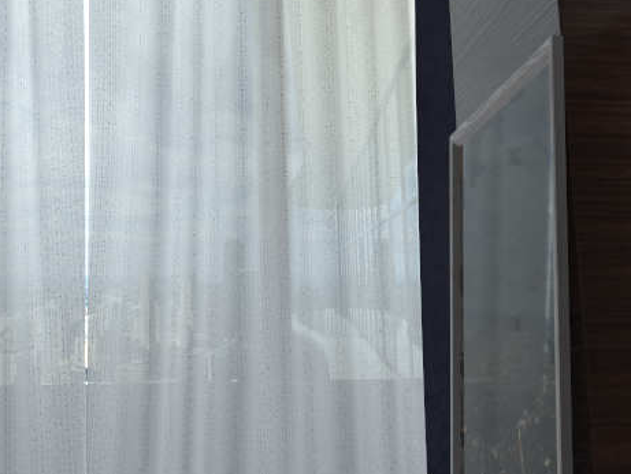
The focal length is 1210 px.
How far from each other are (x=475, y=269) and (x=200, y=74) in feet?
5.07

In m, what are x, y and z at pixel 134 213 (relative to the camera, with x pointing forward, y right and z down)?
(3.27, -0.49, -0.06)

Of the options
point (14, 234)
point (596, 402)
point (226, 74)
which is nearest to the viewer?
point (596, 402)

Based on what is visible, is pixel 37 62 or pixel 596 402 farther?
pixel 37 62

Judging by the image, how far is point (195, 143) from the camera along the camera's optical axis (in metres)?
3.29

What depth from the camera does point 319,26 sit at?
3.40m

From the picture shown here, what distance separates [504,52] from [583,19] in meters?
0.23

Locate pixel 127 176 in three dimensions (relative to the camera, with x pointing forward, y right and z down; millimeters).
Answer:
(3291, -510, -166)

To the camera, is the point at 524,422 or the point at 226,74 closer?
the point at 524,422

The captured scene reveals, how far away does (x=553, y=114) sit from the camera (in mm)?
1649

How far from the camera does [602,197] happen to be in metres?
1.64

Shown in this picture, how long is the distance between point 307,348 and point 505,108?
152 cm

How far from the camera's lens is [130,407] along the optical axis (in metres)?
3.14

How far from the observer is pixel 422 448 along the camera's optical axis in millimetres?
3264

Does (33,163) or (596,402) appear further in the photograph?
(33,163)

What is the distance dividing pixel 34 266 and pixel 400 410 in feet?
3.44

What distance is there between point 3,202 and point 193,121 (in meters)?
0.55

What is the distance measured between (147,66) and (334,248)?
0.72 meters

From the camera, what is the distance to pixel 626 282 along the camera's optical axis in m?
1.63

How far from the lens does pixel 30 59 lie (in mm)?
3252

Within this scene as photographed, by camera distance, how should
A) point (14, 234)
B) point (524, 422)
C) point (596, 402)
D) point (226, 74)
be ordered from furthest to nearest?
point (226, 74)
point (14, 234)
point (524, 422)
point (596, 402)

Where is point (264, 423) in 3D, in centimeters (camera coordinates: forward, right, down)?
(320, -13, 50)

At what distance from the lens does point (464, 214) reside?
2.07m
